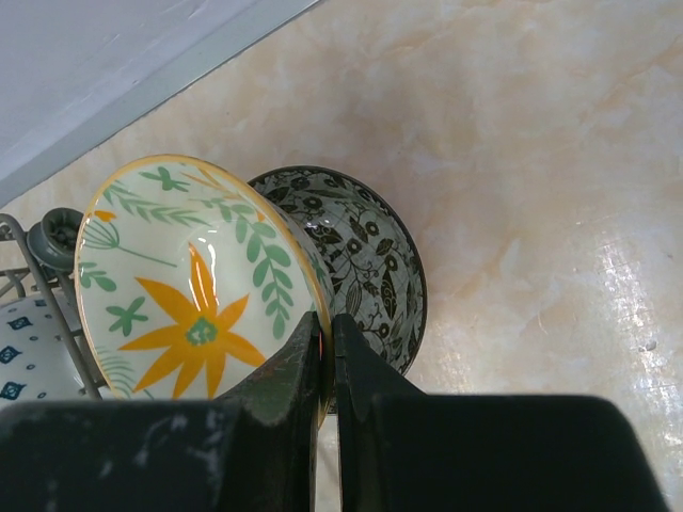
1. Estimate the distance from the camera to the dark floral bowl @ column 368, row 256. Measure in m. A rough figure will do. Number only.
0.17
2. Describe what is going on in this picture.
A dark gripper holds a patterned bowl by its rim, above or beside a second bowl with a dark floral pattern. They are over a glossy, marbled beige surface. Part of a rack with another patterned dish shows at the left edge.
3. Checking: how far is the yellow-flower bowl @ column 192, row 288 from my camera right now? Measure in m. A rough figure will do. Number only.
0.19
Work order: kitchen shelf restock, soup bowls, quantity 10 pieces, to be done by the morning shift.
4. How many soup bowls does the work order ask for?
The work order asks for 10 pieces.
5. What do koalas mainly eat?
Koalas mainly eat eucalyptus leaves.
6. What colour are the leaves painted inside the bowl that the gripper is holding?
Green
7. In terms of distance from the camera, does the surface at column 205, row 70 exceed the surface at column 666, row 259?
yes
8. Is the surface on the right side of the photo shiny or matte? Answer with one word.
Shiny
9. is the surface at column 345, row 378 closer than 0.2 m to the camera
yes
